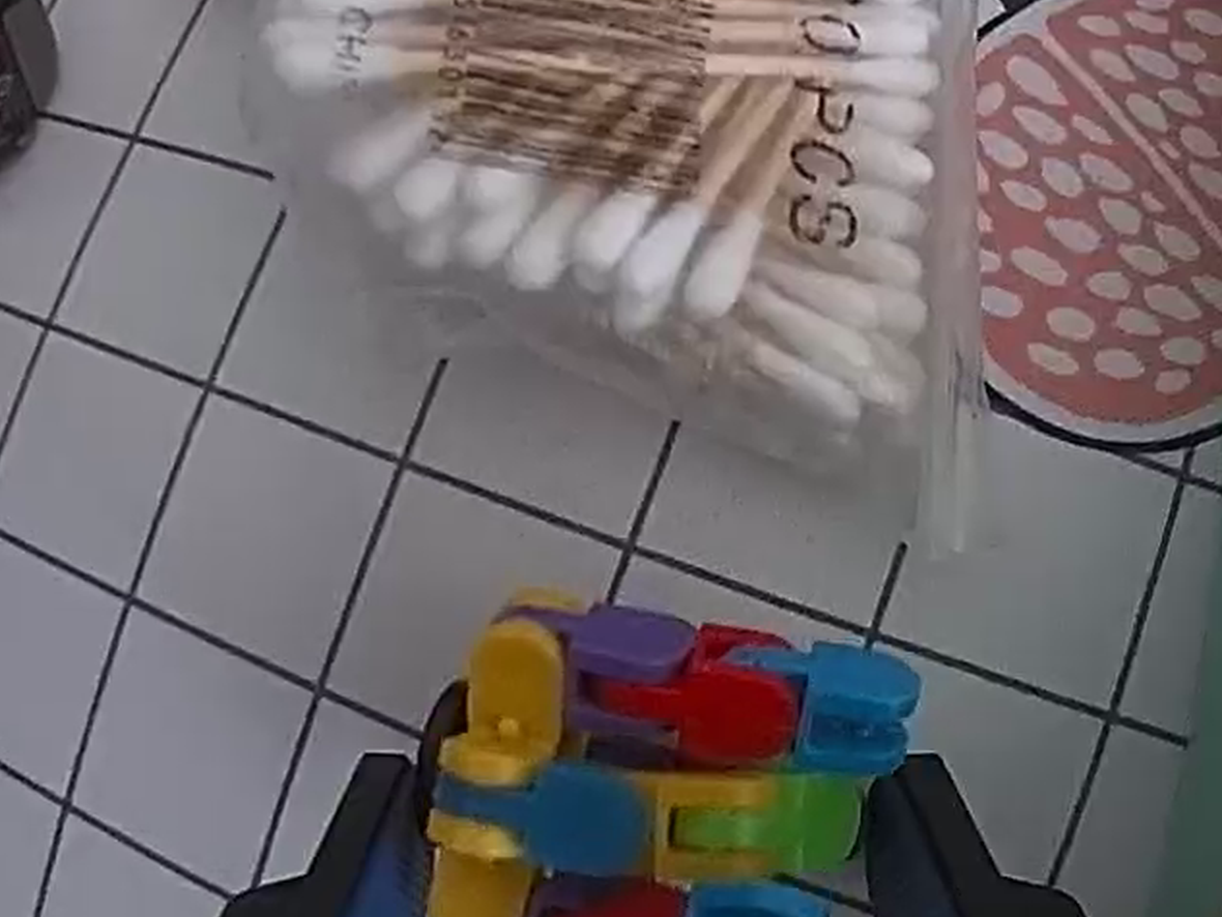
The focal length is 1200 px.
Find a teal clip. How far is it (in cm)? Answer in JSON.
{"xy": [855, 701], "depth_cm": 10.5}
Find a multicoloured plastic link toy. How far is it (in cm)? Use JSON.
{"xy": [629, 780], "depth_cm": 10.4}
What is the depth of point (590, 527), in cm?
13.7
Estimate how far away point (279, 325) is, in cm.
14.7
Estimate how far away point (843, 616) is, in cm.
13.2
